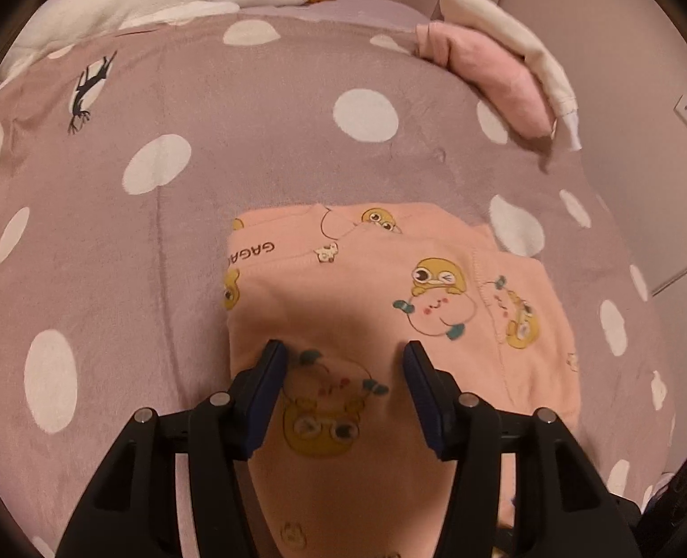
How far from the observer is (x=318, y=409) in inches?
4.08

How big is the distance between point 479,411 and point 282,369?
76 millimetres

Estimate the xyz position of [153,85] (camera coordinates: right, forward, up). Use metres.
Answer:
(-0.191, 0.171, 0.192)

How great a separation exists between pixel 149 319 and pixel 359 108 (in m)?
0.252

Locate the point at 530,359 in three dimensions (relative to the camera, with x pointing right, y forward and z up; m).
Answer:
(0.111, 0.130, -0.049)

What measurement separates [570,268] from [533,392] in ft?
0.566

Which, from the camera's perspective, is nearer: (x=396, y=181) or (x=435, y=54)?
(x=396, y=181)

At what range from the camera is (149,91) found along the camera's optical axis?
17.0 centimetres

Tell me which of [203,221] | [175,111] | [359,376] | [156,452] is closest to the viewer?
[156,452]

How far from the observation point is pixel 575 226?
258mm

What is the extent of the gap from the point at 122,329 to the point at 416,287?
0.565 ft

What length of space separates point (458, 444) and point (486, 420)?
0.036 feet

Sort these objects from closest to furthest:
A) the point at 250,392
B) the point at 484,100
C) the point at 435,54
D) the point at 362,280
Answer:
the point at 250,392 → the point at 362,280 → the point at 435,54 → the point at 484,100

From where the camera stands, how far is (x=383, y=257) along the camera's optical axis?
0.146 metres

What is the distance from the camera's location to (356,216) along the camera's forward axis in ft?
0.513

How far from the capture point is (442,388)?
0.271 ft

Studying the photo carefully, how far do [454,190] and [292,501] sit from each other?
9.89 inches

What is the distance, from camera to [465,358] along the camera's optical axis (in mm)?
126

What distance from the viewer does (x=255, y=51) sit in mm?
199

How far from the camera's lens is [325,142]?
216mm

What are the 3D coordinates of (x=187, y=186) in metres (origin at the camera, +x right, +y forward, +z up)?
(-0.117, 0.173, 0.069)

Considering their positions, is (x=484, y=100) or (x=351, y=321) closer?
(x=351, y=321)

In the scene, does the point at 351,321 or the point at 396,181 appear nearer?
the point at 351,321
